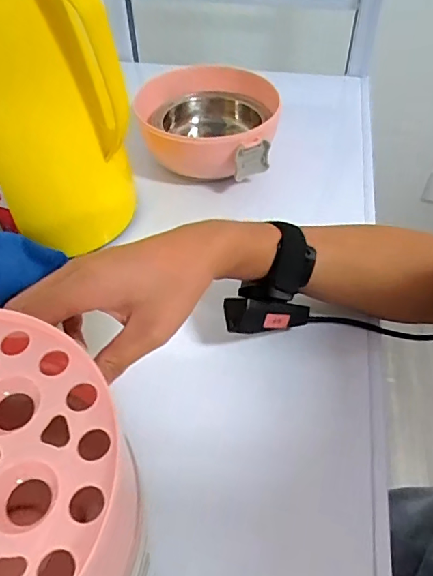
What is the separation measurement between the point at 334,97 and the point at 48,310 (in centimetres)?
54.9

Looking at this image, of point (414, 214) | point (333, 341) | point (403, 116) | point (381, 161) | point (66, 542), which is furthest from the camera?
point (414, 214)

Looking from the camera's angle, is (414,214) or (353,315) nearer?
(353,315)

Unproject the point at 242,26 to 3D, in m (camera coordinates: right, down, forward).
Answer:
(0.045, -0.452, 0.844)

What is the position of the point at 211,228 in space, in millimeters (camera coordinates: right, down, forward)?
(-4, -45, 365)

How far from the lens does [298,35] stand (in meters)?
0.80

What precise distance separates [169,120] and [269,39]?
42.9 cm

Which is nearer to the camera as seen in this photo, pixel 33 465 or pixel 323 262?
pixel 33 465

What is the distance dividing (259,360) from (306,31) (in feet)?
1.89

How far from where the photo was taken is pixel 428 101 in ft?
2.92

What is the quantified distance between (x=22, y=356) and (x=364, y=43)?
705mm

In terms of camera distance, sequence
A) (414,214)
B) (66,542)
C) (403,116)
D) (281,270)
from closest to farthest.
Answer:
1. (66,542)
2. (281,270)
3. (403,116)
4. (414,214)

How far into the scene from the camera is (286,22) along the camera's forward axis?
2.495 feet

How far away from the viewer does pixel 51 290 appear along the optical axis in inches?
11.92

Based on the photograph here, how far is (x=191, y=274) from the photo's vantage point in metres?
0.33

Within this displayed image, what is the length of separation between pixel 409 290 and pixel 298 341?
103 mm

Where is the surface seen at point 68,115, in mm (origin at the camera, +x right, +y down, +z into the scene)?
(-120, -140, 399)

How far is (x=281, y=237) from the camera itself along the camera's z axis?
0.37m

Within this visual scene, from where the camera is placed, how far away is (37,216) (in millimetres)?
452

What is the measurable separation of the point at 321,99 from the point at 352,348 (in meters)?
0.41

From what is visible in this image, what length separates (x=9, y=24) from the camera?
1.133ft

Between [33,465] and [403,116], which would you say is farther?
[403,116]

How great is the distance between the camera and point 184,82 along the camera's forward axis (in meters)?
0.58
